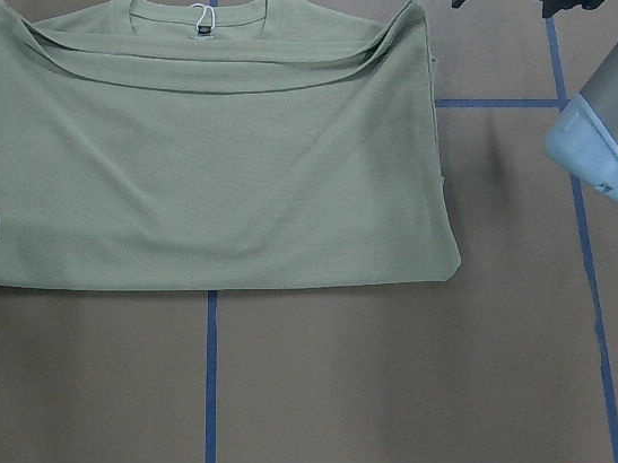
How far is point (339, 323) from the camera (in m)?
0.81
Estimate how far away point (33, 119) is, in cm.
86.7
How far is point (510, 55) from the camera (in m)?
0.93
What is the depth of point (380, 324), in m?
0.82
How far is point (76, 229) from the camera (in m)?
0.83
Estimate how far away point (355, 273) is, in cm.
81.5
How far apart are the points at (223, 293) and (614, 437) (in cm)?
40.9
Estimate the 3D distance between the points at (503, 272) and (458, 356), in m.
0.10
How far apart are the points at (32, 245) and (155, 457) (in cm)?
24.7
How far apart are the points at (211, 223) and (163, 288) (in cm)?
8.5
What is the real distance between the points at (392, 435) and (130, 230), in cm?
33.5
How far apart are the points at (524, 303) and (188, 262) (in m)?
0.35
